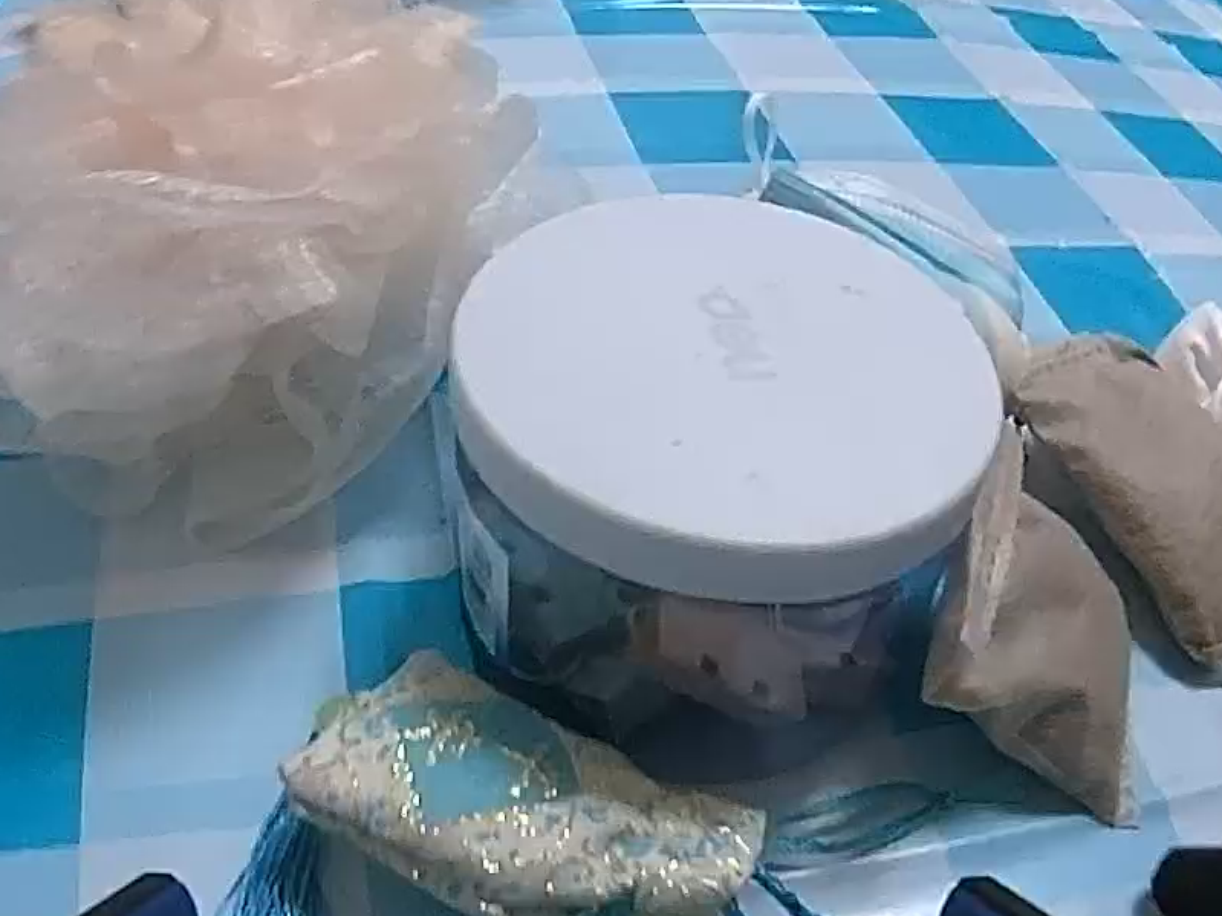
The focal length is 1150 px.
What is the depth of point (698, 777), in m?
0.218
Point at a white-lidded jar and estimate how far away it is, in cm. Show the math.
Pixel: (721, 419)
Edges: (452, 396), (942, 560)
Apparent size = sqrt((942 - 452)^2 + (560 - 396)^2) = 517 px
True size: about 8.3 cm
Distance from the camera = focal length * true size / apparent size = 1150 * 8.3 / 517 = 18.5 cm
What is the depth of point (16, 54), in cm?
42.1
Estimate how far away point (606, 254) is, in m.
0.205
